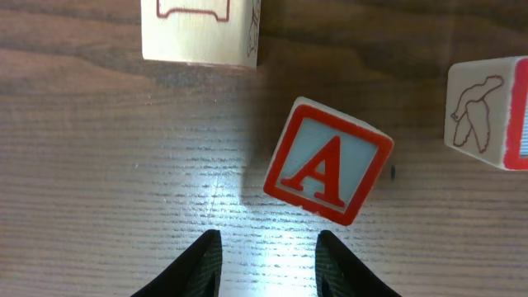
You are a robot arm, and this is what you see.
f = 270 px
Align with the plain wood block at 487,131: left or right?

right

How far up or down in the gripper frame must the TCP shift to be aligned with the plain wood block at 487,131?

0.04 m up

